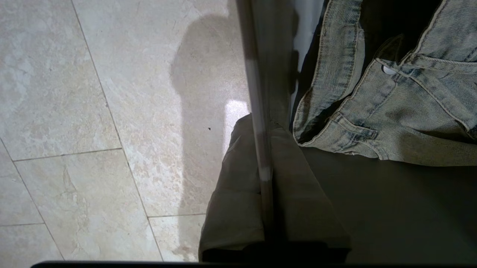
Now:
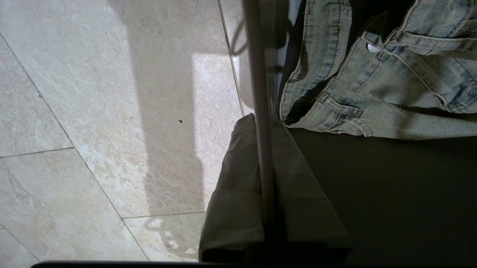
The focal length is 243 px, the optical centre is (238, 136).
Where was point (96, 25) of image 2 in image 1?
[159, 55]
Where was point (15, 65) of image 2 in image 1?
[95, 82]
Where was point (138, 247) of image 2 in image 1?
[157, 249]
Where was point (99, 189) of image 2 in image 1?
[134, 187]
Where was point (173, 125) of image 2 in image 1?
[203, 131]
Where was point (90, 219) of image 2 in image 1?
[120, 216]
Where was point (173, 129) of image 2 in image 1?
[203, 135]
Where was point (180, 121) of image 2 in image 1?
[209, 128]
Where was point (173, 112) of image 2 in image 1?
[205, 121]
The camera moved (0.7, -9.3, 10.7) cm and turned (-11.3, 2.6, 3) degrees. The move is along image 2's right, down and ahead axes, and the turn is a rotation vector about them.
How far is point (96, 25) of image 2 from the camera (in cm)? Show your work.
Same point in image 1: (159, 55)
Lens distortion: small
Without the rotation = (159, 55) rotated by (11.3, -2.6, -3) degrees = (133, 0)
Disparity in x = 133 − 96 = 37 px
Pixels from centre = 133 − 238 = -105 px
Depth = (focal length × move right − pixels from centre × move ahead) ÷ disparity = (243 × 0.7 − (-105) × 10.7) ÷ 37 = (170.1 − (-1123.5)) ÷ 37 = 1293.6 ÷ 37 = 35.0 cm
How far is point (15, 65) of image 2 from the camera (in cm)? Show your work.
Same point in image 1: (95, 82)
Lens distortion: small
Without the rotation = (95, 82) rotated by (11.3, -2.6, -3) degrees = (65, 35)
Disparity in x = 65 − 15 = 50 px
Pixels from centre = 65 − 238 = -173 px
Depth = (focal length × move right − pixels from centre × move ahead) ÷ disparity = (243 × 0.7 − (-173) × 10.7) ÷ 50 = (170.1 − (-1851.1)) ÷ 50 = 2021.2 ÷ 50 = 40.4 cm
